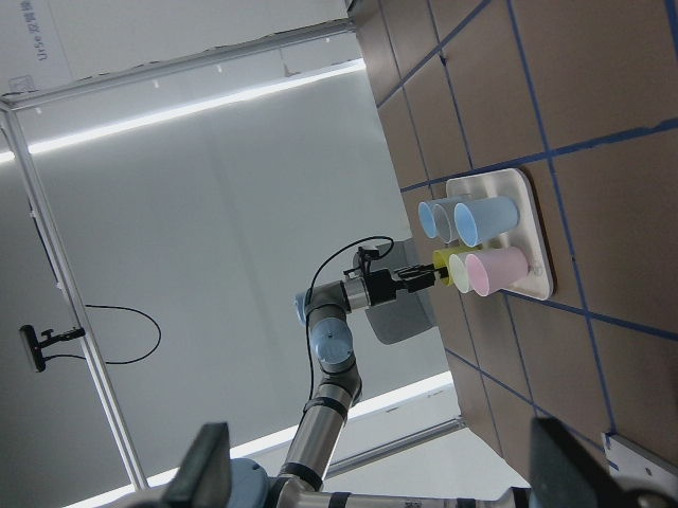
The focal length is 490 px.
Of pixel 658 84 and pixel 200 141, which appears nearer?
pixel 658 84

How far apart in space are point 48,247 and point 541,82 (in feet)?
3.95

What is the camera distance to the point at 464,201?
0.82 meters

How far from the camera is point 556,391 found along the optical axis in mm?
867

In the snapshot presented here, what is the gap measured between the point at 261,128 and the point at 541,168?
193.0 cm

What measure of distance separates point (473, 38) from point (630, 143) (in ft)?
1.16

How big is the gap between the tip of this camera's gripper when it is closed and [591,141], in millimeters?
566

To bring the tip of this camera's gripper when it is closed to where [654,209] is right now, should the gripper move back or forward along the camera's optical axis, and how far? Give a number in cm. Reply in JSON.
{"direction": "forward", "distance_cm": 38.0}

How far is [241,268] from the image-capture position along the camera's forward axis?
246.7 cm

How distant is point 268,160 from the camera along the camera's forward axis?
2465mm

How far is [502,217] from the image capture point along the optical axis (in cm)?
80.3

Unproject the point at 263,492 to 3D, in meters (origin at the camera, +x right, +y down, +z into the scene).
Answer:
(-0.094, 0.289, 0.596)

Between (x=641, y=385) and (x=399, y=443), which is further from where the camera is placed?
(x=399, y=443)

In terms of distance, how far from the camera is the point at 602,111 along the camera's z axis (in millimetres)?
572

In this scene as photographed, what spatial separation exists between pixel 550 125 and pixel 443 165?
0.39m

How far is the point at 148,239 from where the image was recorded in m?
2.39

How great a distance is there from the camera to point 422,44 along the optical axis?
97.8 cm

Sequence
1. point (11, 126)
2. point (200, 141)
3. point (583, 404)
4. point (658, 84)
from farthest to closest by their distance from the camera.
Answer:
point (200, 141) > point (11, 126) > point (583, 404) > point (658, 84)

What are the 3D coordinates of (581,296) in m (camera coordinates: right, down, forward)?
(0.349, 0.062, 0.718)

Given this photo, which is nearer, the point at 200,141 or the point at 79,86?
the point at 79,86

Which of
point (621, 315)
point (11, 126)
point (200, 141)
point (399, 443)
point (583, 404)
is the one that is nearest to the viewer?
point (621, 315)

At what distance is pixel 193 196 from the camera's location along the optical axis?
2.42m

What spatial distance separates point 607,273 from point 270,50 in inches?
43.49

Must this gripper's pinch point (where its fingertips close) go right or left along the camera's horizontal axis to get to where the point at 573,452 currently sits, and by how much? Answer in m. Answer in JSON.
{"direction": "right", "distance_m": 0.046}

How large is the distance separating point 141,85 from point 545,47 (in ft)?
3.75

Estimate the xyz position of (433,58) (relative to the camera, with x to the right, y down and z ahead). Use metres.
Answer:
(0.178, -0.377, 0.950)

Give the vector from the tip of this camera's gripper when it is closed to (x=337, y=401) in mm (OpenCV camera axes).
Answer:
(-19, 215, 751)
